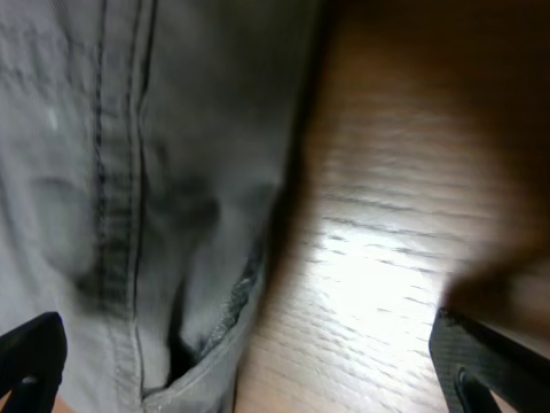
> Which would the camera see as farther away: the spot at x=319, y=328 or the spot at x=397, y=173?
The spot at x=319, y=328.
> I want to know how far the spot at x=218, y=386 is from the spot at x=319, y=328.
5.9cm.
> For my depth test, please say which of the spot at x=218, y=386 and the spot at x=254, y=69 is the farther object.
The spot at x=218, y=386.
> Could you estimate how far the spot at x=75, y=110 is from the camera?
13.6cm.
> how far away is the spot at x=6, y=61 from the camera in this shot
14.7cm.
> distance camera the spot at x=109, y=158
13.4cm.
